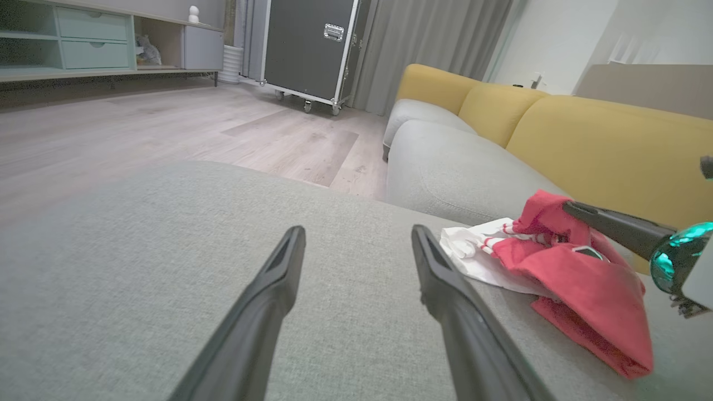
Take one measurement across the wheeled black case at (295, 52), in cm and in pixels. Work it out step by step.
True size: about 70.0 cm
Edge pixels: (265, 50), (348, 58)
Apparent size = sqrt((348 - 265)^2 + (58 - 50)^2) = 83 px
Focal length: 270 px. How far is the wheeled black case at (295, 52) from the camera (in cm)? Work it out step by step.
Distance = focal length * true size / apparent size = 270 * 70.0 / 83 = 227.7 cm
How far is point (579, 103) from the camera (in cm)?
108.3
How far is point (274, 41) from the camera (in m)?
2.23
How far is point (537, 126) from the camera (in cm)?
128.5
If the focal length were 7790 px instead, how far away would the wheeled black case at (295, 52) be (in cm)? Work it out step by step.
Distance = focal length * true size / apparent size = 7790 * 70.0 / 83 = 6569.9 cm
